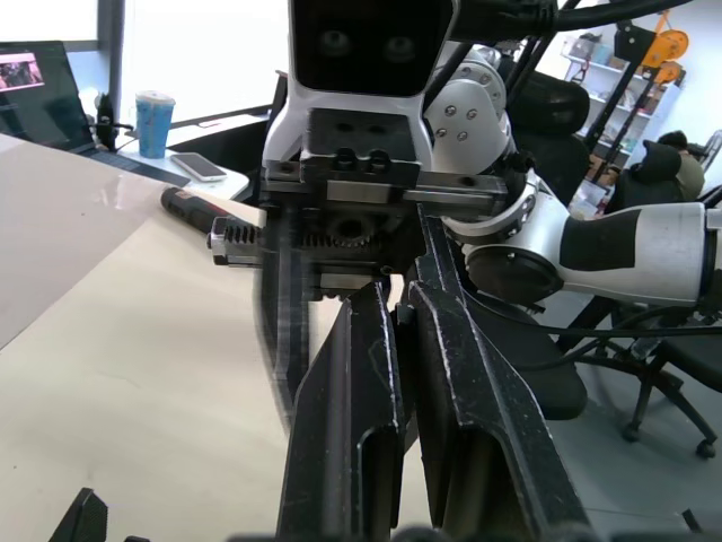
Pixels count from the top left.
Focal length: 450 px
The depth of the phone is 40.0 in.
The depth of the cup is 38.8 in.
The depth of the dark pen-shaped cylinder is 22.3 in.
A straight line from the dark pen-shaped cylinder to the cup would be 21.8 in long.
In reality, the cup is 2.8 in wide.
